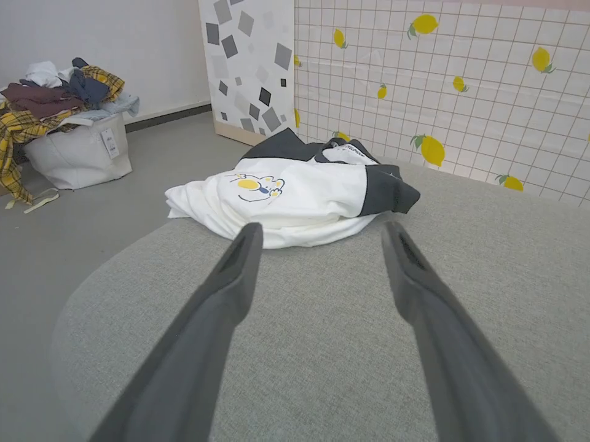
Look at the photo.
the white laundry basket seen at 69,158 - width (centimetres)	20.6
